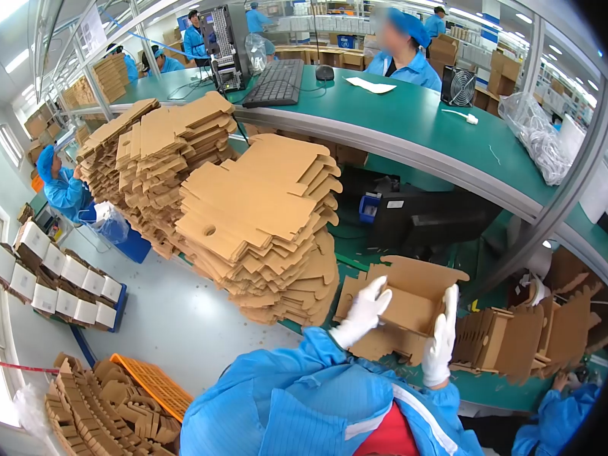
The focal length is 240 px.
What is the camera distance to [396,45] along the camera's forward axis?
0.83 meters

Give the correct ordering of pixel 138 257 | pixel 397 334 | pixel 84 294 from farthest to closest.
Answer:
pixel 138 257, pixel 84 294, pixel 397 334

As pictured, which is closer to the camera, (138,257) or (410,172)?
(410,172)

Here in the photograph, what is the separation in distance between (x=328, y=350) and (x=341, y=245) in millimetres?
507

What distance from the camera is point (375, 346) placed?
0.56 meters

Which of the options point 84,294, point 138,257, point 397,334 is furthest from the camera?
point 138,257

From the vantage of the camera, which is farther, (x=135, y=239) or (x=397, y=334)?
(x=135, y=239)

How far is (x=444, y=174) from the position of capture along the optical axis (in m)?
0.43

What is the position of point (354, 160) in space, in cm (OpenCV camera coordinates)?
(25.2, -33.2, 111.0)

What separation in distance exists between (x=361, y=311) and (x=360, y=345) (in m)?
0.22

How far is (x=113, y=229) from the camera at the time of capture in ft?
4.38

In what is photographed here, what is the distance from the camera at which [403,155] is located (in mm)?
444

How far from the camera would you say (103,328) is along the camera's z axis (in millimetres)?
1211

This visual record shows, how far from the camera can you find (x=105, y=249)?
177.8cm

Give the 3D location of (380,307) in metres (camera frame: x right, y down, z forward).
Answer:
(0.146, 0.148, 0.407)

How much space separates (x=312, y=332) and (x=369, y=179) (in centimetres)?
76.4

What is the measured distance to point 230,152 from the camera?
20.50 inches

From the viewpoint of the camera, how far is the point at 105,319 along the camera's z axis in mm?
1200

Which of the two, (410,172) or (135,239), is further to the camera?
(135,239)

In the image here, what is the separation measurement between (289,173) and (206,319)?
59.53 inches

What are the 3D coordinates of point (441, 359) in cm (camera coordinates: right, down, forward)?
(24.5, 22.7, 31.0)

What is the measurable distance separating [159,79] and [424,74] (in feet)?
5.59

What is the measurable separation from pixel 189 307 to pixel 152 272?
21.05 inches
